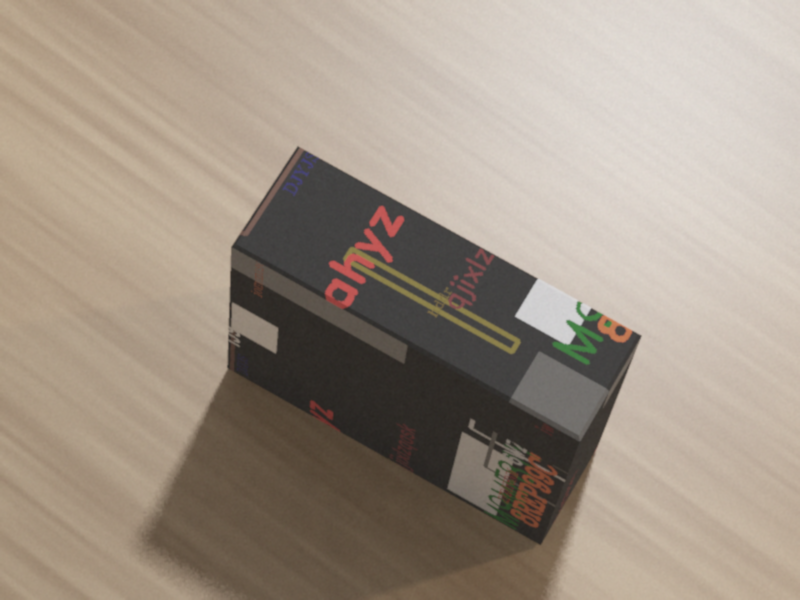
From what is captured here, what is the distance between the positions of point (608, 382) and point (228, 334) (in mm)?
96

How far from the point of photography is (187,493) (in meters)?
0.639

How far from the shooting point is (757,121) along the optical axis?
68.4 cm

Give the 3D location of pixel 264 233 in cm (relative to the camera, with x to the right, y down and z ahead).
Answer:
(-2.8, -1.4, 58.7)

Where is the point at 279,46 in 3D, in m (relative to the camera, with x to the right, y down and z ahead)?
(-0.029, -0.061, 0.683)

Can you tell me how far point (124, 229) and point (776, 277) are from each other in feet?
0.502

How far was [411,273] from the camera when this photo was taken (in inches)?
23.05

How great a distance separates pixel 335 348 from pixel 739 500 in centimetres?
10.7

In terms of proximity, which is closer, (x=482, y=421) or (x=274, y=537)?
(x=482, y=421)

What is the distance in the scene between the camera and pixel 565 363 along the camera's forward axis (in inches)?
22.84

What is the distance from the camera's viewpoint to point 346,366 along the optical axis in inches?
23.97

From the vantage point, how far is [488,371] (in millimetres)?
578

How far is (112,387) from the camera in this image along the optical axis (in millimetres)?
648

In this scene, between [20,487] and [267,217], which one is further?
[20,487]

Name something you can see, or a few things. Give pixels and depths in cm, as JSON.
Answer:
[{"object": "box", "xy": [422, 344], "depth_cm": 58.0}]

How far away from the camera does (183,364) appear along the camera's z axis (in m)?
0.651

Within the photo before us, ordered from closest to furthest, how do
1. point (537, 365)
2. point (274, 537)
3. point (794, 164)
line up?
point (537, 365), point (274, 537), point (794, 164)

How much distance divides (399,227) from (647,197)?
0.104 metres
